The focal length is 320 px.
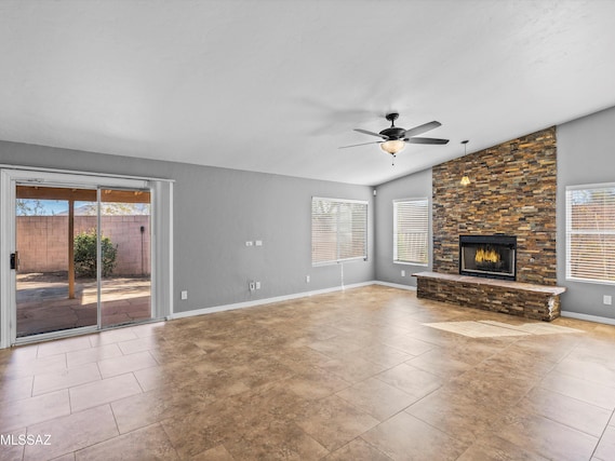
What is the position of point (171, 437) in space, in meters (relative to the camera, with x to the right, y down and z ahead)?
(-0.96, 1.46, 2.25)

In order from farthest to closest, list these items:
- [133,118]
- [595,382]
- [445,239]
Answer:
[445,239], [133,118], [595,382]

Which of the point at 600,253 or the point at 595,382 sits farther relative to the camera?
the point at 600,253

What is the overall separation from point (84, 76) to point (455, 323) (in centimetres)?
562

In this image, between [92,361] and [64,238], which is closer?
[92,361]

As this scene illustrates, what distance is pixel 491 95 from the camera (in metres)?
4.17

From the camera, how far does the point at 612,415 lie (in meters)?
2.56

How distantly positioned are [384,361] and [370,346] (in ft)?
1.56

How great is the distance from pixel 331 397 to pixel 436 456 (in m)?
0.95

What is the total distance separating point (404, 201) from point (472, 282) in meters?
2.61

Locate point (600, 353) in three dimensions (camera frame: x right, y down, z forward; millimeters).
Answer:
(3424, 1441, 3826)

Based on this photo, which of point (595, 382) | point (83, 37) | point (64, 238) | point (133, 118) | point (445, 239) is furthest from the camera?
point (445, 239)

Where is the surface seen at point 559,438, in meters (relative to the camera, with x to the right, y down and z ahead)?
(1.74, 1.45, 2.26)

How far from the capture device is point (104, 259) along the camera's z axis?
478 cm

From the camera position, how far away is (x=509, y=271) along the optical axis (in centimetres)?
609

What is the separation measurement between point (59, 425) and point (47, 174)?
3224 mm

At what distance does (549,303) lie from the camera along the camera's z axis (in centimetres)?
513

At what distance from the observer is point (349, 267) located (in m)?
8.01

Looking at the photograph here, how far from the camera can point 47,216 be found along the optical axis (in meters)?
4.51

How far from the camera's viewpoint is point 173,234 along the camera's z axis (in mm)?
5165

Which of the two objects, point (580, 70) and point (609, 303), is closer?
point (580, 70)

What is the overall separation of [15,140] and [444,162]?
7.36m

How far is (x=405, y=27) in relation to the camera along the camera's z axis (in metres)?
2.76
